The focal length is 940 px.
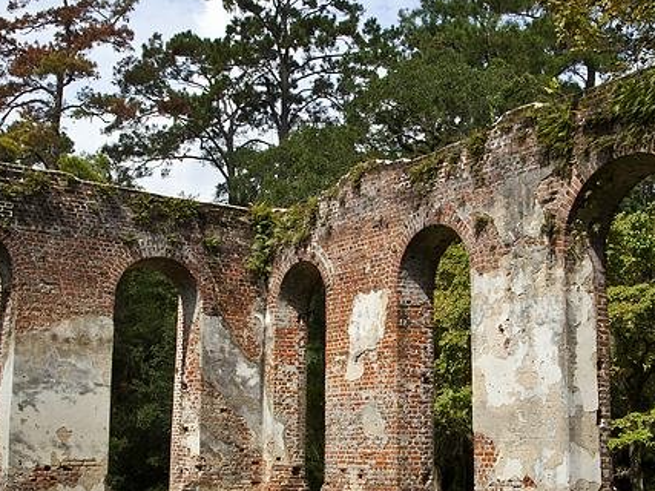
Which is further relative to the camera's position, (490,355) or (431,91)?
(431,91)

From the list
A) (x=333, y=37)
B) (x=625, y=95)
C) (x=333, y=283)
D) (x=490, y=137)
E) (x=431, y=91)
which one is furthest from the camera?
(x=333, y=37)

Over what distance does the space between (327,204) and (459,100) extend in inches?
465

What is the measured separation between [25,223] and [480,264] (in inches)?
277

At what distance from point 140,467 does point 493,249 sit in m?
19.7

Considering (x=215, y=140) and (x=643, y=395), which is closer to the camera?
(x=643, y=395)

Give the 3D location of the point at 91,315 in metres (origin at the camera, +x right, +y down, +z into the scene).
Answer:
(-3.67, 1.09, 14.83)

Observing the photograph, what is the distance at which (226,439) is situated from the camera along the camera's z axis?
51.0 ft

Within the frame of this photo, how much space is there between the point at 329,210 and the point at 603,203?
508 centimetres

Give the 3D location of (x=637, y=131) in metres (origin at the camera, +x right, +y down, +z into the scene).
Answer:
(3.38, -1.24, 10.25)

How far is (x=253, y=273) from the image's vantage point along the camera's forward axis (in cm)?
1655

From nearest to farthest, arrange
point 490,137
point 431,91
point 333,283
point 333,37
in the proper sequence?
point 490,137, point 333,283, point 431,91, point 333,37

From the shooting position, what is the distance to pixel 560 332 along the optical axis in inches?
421

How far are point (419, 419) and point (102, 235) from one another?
5.97 metres

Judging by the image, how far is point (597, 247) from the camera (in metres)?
11.1

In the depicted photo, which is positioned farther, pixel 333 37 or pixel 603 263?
pixel 333 37

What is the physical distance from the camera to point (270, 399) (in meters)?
15.7

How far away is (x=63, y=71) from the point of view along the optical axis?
27853 mm

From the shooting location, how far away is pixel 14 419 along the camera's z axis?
13732 millimetres

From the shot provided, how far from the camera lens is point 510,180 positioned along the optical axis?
11811 millimetres

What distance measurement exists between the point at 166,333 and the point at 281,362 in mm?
11270

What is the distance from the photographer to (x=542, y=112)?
11.5m

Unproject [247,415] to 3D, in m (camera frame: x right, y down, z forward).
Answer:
(-1.34, 2.86, 15.82)
